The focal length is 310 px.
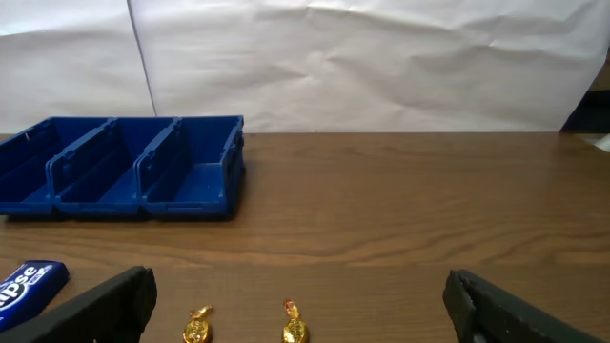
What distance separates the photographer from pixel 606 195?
0.425m

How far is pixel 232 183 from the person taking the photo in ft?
1.300

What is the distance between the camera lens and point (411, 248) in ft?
1.119

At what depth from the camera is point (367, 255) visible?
0.333 metres

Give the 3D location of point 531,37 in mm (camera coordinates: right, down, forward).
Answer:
(387, -233, 526)

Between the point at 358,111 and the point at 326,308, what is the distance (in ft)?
1.330

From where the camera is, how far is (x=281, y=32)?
521 mm

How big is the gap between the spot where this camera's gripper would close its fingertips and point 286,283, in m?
0.216

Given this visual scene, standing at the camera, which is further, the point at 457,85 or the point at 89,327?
the point at 457,85

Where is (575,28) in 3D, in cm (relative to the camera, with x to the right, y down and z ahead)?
(45.4, -24.5, 51.8)

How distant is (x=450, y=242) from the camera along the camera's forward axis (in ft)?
1.141

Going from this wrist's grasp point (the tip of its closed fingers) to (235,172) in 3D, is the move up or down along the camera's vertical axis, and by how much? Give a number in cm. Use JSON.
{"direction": "up", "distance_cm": 3.3}

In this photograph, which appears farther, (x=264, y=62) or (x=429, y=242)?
(x=264, y=62)

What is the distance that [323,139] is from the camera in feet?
1.944

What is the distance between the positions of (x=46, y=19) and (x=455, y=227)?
2.296ft

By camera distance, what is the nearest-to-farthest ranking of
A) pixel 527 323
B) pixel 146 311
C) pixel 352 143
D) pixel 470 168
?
1. pixel 527 323
2. pixel 146 311
3. pixel 470 168
4. pixel 352 143

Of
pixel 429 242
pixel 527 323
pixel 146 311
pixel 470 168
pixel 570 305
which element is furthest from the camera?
pixel 470 168

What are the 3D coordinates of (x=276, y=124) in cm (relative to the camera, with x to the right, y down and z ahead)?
(-5.1, -9.8, 60.8)

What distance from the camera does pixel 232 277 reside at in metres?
0.308

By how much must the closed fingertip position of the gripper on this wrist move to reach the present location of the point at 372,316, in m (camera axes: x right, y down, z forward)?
(0.060, 0.093, 0.171)

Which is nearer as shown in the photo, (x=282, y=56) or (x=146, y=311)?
(x=146, y=311)

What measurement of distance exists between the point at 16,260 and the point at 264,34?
0.449 meters

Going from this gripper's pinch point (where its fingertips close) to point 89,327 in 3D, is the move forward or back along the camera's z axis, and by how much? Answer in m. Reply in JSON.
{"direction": "back", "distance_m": 0.031}

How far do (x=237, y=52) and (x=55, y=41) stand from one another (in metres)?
0.311

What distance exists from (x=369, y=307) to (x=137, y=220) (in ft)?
0.958

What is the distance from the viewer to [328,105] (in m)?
0.588

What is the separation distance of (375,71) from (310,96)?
4.87 inches
